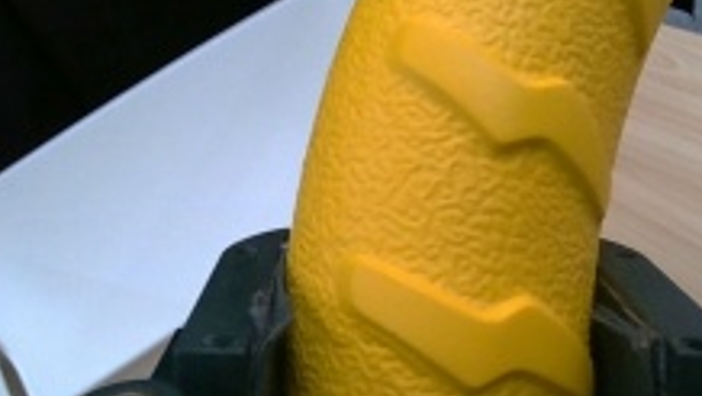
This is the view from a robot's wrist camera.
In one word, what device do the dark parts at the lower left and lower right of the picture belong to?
Gripper
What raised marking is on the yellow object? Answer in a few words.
Smooth zigzag ridges
Is the point located at (107, 230) nearer to the point the photo was taken from than the point at (436, 165)? Return a boolean.
False
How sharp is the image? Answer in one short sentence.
The image is somewhat soft and low in resolution.
For my depth test, please say which of the point at (568, 56) and the point at (664, 236) is the farther object.
point at (664, 236)
